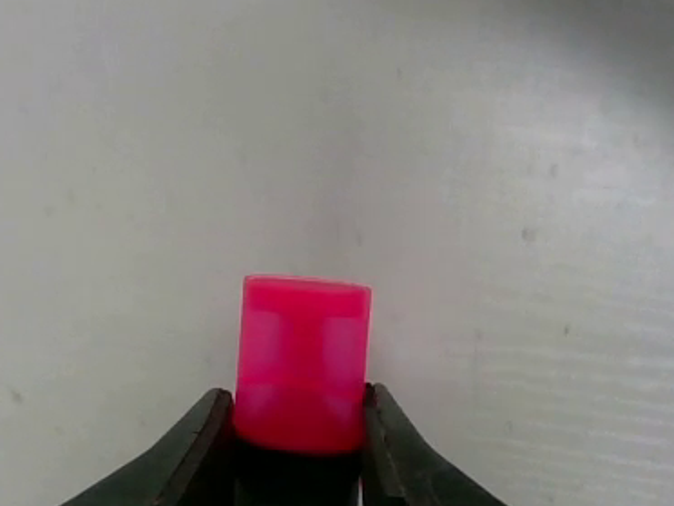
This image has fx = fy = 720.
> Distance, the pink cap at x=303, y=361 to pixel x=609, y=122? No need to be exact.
Around 0.10 metres, point to point.
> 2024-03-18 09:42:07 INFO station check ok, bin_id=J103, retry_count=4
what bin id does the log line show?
J103
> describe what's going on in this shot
a dark two-fingered gripper at the bottom of the frame is holding a bright pinkish-red, roughly cylindrical plastic object. behind it is a plain pale grey surface with a few small specks and some faint shiny streaks on the right.
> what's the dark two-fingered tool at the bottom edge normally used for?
gripping and picking things up
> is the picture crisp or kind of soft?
kind of soft and grainy
